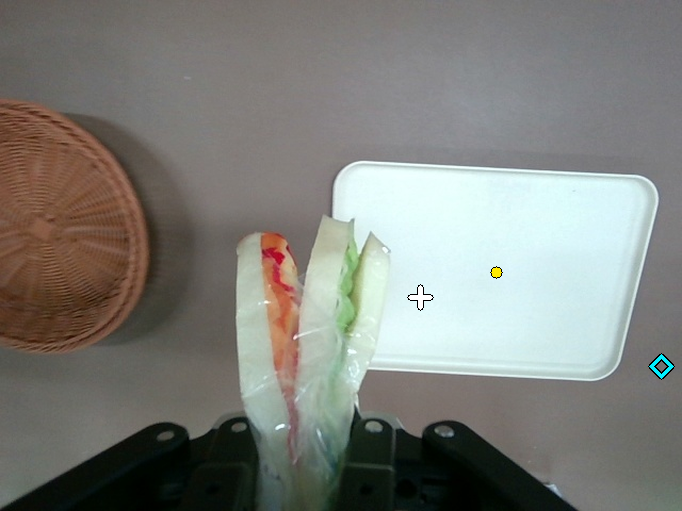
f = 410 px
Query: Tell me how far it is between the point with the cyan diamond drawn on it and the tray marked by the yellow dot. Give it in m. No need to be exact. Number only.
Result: 0.26
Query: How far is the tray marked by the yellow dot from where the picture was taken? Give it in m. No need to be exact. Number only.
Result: 0.51
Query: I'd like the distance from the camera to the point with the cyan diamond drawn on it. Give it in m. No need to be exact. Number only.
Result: 0.54
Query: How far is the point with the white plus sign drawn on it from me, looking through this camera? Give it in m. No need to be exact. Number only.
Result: 0.52
